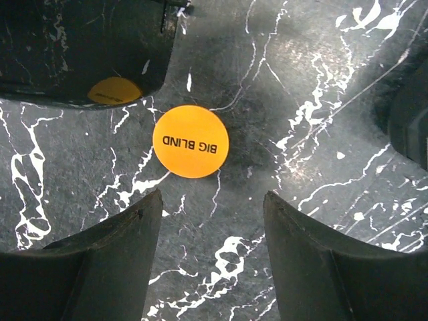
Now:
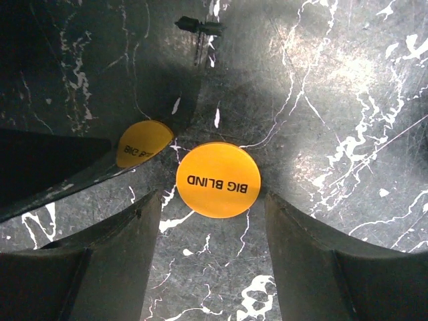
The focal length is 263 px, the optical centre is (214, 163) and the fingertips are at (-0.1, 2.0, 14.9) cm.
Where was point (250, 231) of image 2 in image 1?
[221, 192]
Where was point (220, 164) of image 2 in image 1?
[192, 125]
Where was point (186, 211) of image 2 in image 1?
[163, 172]
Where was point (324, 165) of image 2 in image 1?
[286, 128]
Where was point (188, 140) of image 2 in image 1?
[164, 103]
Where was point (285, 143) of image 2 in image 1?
[250, 106]
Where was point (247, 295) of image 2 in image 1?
[220, 257]
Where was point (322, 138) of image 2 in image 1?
[282, 102]
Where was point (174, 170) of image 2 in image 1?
[151, 132]
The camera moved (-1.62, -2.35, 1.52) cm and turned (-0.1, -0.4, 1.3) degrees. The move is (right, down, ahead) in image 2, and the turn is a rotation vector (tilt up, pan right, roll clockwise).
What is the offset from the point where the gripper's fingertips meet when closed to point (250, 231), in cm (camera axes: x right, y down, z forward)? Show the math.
Match in image 1: (221, 192)
Lens distortion: small
Corrected for the turn = (221, 192) rotated by (0.1, 0.4, -1.3) degrees = (223, 191)
Disparity in y = 191 - 231 = -40 px
Pixels from centre = 191 - 163 = 28 px
Depth = (focal length · move down - pixels from centre · move ahead) / disparity = (263 · (-2.35) - 28 · 1.52) / (-40) = (-618.05 - 42.56) / (-40) = -660.61 / (-40) = 16.5 cm
Right of the camera = (x - centre x) · depth / focal length = (250 - 214) · 16.5 / 263 = 2.3 cm
Down from the camera = (y - centre y) · depth / focal length = (231 - 163) · 16.5 / 263 = 4.3 cm
From the fingertips = (right, down, depth) - fingertips = (2.3, 4.3, 16.5) - (-0.1, 2.0, 14.9) = (2.4, 2.3, 1.6) cm
If I closed now, would that point be between the fingertips? no
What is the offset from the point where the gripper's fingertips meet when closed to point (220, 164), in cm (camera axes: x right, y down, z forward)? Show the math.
Match in image 1: (192, 125)
Lens distortion: small
Corrected for the turn = (192, 125) rotated by (0.1, 0.4, -1.3) degrees = (193, 125)
Disparity in y = 125 - 164 = -39 px
Pixels from centre = 125 - 163 = -38 px
Depth = (focal length · move down - pixels from centre · move ahead) / disparity = (263 · (-2.35) - (-38) · 1.52) / (-39) = (-618.05 - (-57.76)) / (-39) = -560.29 / (-39) = 14.4 cm
Right of the camera = (x - centre x) · depth / focal length = (220 - 214) · 14.4 / 263 = 0.3 cm
Down from the camera = (y - centre y) · depth / focal length = (164 - 163) · 14.4 / 263 = 0.1 cm
From the fingertips = (right, down, depth) - fingertips = (0.3, 0.1, 14.4) - (-0.1, 2.0, 14.9) = (0.4, -1.9, -0.5) cm
If I closed now, would that point be between the fingertips? maybe
